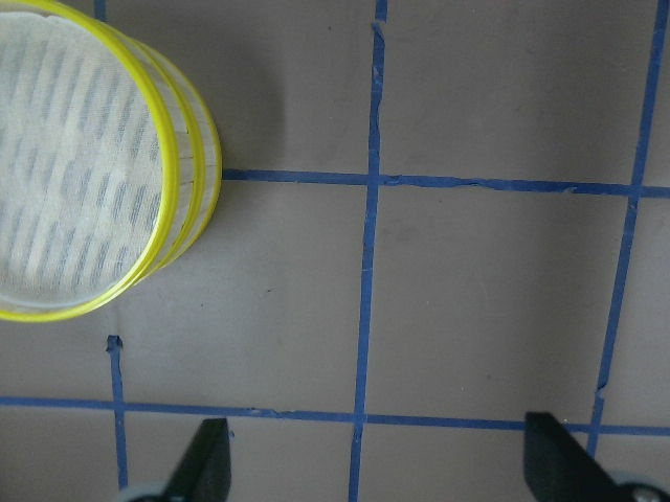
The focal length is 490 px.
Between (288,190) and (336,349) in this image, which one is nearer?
(288,190)

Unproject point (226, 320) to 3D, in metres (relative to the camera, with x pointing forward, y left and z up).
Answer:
(0.473, 0.107, -0.068)

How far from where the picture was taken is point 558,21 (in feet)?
1.342

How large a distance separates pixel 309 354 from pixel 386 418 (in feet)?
0.340

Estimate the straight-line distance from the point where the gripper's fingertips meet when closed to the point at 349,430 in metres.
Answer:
0.357

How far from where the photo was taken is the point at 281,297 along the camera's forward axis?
0.467m

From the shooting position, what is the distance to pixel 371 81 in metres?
0.423

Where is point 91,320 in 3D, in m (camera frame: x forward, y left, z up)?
(0.476, 0.241, -0.068)

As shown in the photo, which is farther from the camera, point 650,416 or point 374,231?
point 650,416

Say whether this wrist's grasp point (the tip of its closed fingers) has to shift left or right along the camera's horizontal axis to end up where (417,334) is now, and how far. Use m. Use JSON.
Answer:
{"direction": "right", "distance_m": 0.066}

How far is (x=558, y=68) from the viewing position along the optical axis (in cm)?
41.7

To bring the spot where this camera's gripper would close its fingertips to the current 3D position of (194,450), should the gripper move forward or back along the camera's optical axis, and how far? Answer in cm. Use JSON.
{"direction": "back", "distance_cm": 3.5}

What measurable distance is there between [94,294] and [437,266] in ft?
0.958

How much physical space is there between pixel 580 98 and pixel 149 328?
450mm

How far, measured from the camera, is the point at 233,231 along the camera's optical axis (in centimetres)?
45.5

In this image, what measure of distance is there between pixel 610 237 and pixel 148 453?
504mm

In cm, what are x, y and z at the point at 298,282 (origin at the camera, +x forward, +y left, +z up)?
(46.3, 3.6, -3.0)

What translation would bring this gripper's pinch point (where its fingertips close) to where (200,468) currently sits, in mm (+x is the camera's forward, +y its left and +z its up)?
(-43, 45, 5)

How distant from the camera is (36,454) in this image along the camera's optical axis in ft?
1.672

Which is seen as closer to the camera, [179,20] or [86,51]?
[86,51]

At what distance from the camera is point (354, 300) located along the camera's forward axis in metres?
0.466

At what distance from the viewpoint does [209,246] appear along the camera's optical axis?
45.8 cm

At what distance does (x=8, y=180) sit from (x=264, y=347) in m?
0.256

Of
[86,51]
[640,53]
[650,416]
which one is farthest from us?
[650,416]

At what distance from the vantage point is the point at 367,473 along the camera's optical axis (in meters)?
0.504

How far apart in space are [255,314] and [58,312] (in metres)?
0.174

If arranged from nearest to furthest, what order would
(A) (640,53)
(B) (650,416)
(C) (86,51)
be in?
(C) (86,51) < (A) (640,53) < (B) (650,416)
